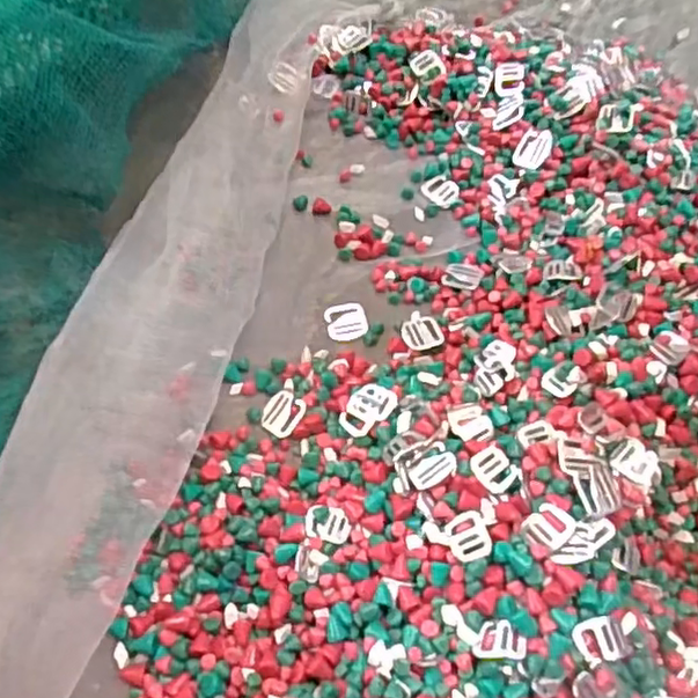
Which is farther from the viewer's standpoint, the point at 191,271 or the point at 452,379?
the point at 452,379

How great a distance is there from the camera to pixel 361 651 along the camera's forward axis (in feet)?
1.530

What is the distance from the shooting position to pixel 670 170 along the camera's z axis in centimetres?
64.0

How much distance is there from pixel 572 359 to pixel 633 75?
1.113 feet

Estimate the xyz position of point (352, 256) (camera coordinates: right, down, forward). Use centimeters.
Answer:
(0.3, -8.3, 64.4)

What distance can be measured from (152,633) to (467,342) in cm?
32.9

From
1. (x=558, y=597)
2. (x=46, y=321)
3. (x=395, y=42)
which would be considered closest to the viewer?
(x=558, y=597)

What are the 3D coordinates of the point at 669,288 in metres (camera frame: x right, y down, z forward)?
(0.267, -0.050, 0.595)

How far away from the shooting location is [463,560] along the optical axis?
47.3cm

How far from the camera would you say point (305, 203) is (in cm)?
66.2

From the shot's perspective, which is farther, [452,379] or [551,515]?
[452,379]

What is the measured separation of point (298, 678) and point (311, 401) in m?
0.203

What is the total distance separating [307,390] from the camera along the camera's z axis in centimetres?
57.9

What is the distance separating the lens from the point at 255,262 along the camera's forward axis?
58.6 cm

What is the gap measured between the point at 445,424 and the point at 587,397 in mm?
109

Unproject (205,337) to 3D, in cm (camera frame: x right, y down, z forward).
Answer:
(-10.7, -0.9, 53.2)

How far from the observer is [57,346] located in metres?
0.526

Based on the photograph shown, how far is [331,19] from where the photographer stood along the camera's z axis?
0.727m

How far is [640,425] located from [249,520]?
0.976 ft

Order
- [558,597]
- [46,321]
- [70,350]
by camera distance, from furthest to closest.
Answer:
[46,321] → [70,350] → [558,597]

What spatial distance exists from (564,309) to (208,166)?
32.4 centimetres

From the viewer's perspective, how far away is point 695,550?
541 millimetres

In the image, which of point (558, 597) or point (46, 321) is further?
point (46, 321)
